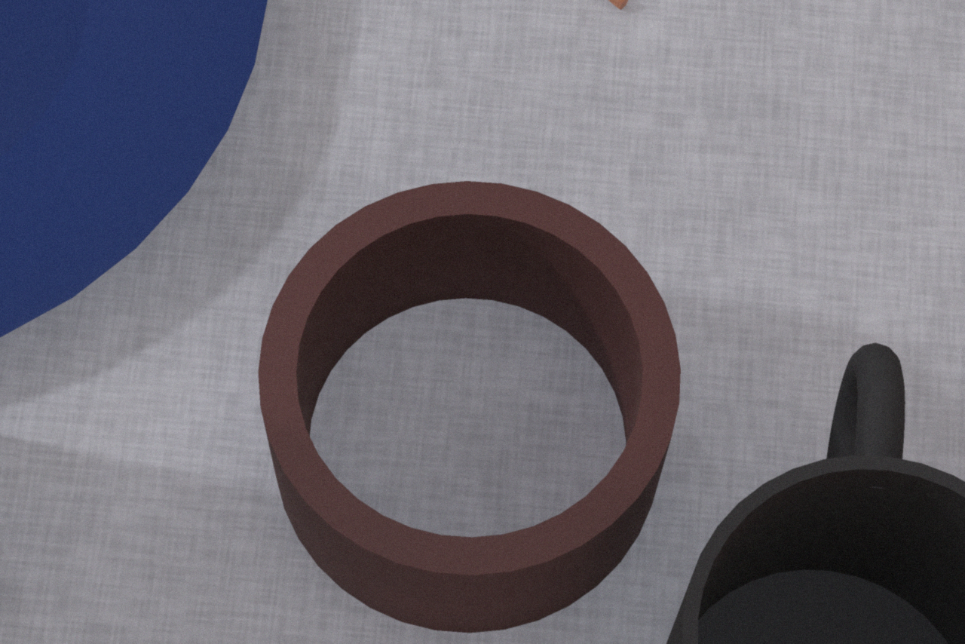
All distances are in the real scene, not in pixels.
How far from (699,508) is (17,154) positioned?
19.0 centimetres

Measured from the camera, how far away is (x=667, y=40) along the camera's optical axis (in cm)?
56.3

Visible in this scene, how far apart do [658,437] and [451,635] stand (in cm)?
7.3

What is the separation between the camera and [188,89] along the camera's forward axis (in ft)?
1.775

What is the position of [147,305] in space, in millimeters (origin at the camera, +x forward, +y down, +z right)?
(532, -4, -82)

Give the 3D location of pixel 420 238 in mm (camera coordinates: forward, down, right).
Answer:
(498, -19, -14)

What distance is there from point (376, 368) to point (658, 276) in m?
0.074

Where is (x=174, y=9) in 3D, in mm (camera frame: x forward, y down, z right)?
(552, -79, -78)

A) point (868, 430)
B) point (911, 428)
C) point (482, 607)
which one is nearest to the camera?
point (868, 430)

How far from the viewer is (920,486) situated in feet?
1.450

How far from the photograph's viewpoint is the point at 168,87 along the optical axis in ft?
1.779

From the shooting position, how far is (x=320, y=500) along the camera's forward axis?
18.23 inches

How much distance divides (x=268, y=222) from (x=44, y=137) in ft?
0.198

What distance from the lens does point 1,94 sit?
21.63 inches

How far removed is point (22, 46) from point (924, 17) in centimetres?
23.4

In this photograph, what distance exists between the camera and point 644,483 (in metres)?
0.466

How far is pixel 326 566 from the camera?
50.0 centimetres

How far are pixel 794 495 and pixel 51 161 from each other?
0.208 m

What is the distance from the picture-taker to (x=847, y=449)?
492 mm

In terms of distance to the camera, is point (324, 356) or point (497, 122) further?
point (497, 122)

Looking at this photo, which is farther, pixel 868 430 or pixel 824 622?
pixel 824 622

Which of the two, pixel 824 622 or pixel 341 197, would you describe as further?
pixel 341 197

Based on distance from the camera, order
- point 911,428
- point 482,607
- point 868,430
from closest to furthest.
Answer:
point 868,430
point 482,607
point 911,428
